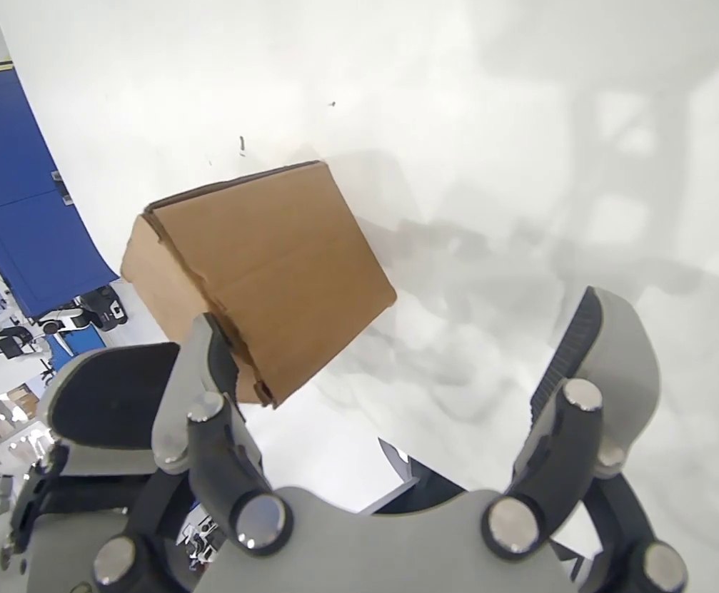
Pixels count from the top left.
> How far is it from pixel <604, 276> over to pixel <593, 358>, in cm?
4.2
> At what distance from the camera does pixel <604, 276> appear, in cm?
10.7
> In terms of distance to the camera, which is greater: pixel <475, 43> or pixel <593, 358>?
pixel <475, 43>
> closest to cam between pixel <167, 312> and pixel <401, 385>?
pixel <167, 312>
> Quick one: depth of pixel <375, 52>, in cm?
12.1
> Pixel <301, 98> closer than 10 centimetres to the lens? Yes or no?
No.
